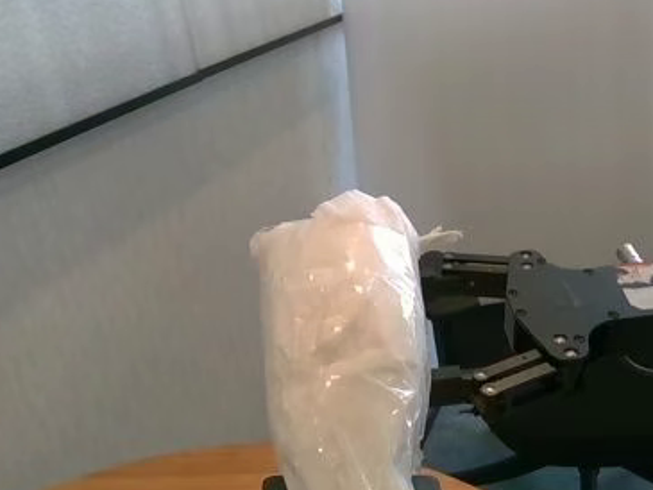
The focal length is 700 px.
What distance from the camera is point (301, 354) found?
0.160 metres

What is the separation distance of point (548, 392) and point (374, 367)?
0.192 metres

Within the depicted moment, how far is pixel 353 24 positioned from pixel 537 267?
92.5 centimetres

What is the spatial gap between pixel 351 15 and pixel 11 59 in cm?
72.2

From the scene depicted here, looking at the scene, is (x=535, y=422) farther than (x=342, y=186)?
No

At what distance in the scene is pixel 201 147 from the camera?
869 millimetres

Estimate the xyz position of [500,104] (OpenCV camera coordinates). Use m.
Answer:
(0.289, -0.233, 1.200)

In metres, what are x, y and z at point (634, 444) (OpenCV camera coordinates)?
(0.426, 0.277, 0.962)

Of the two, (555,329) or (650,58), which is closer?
(555,329)

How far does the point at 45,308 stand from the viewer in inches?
25.53

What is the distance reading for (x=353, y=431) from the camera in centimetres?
15.2

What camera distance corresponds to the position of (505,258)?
387mm

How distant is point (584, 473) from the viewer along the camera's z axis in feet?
4.242

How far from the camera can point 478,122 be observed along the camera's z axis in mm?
1220

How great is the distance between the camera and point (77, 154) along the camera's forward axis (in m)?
0.683

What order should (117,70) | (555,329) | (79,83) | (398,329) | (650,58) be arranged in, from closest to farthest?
(398,329) < (555,329) < (79,83) < (117,70) < (650,58)

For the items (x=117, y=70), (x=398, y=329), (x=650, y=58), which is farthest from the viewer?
(x=650, y=58)

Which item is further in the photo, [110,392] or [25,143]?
[110,392]

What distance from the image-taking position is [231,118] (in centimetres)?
93.1

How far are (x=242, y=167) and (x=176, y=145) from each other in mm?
148

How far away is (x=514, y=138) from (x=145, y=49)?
0.690 meters

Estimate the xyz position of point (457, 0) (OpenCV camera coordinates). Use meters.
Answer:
(0.208, -0.388, 1.157)

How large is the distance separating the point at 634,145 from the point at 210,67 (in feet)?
2.351
